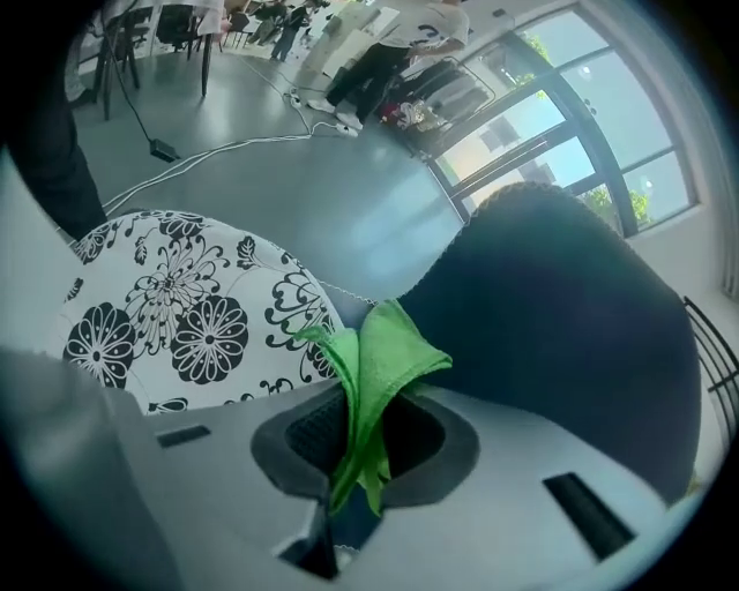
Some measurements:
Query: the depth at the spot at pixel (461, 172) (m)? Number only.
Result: 2.200
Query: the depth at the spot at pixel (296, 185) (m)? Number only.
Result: 0.773
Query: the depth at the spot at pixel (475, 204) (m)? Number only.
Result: 2.309
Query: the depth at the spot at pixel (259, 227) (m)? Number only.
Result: 0.618
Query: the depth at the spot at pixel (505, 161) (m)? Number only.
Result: 1.732
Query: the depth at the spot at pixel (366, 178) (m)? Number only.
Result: 1.176
